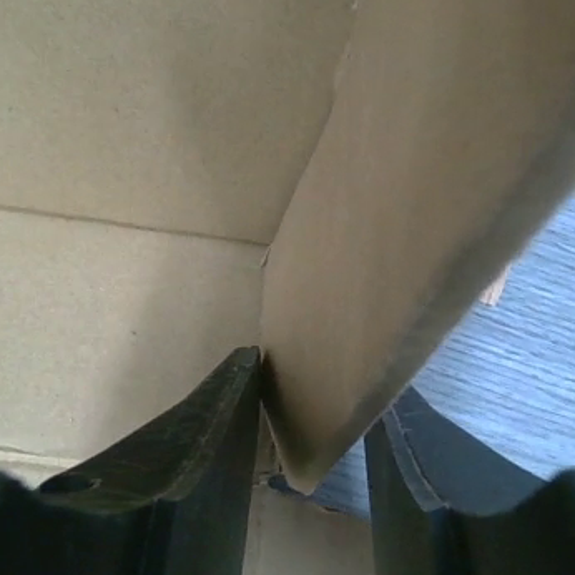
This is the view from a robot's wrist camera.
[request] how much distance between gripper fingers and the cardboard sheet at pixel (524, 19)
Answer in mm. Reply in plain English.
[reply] The separation between the fingertips and the cardboard sheet at pixel (524, 19) measures 105 mm.
